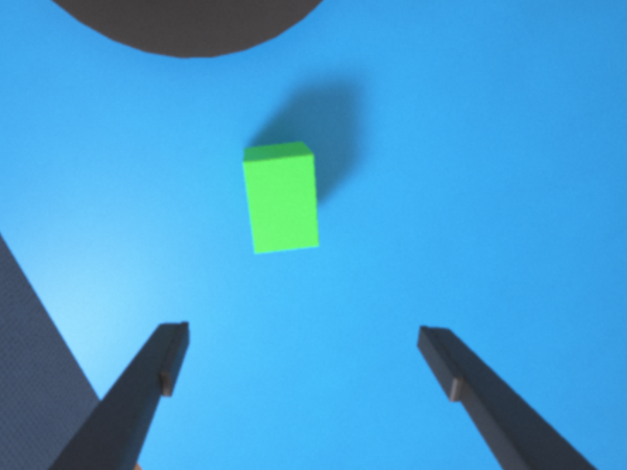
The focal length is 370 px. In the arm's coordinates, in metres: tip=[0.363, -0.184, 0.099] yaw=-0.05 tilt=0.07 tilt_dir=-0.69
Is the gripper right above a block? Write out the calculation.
Block: pixel (281, 196)
Going straight down, the gripper lands at: (279, 224)
Error right in the image: about 0.000 m
Error up in the image: about 0.014 m
Image right, in the arm's axes = (cos(yaw), sin(yaw)) = (cos(-0.05), sin(-0.05)) = (0.999, -0.050)
Image up, in the arm's axes = (-sin(yaw), cos(yaw)) = (0.050, 0.999)
Move = error right * image right + error up * image up = 0.000 * (0.999, -0.050) + 0.014 * (0.050, 0.999) = (0.001, 0.014) m
Target = tip + move = (0.363, -0.184) + (0.001, 0.014) = (0.364, -0.170) m
Length of the move = sqrt(0.001^2 + 0.014^2) = 0.014 m
Lined up (within 0.02 m)? 0.014 < 0.02, so yes
